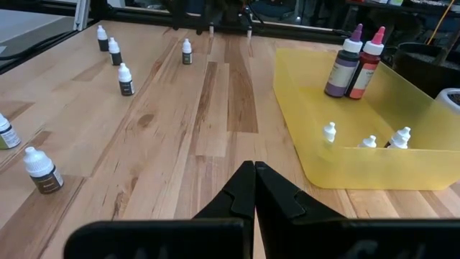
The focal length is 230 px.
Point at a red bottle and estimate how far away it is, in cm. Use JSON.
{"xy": [369, 56], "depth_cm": 38.0}
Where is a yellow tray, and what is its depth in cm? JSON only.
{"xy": [341, 165], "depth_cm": 22.8}
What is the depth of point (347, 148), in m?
0.21
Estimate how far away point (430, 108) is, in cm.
30.1
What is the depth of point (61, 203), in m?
0.21
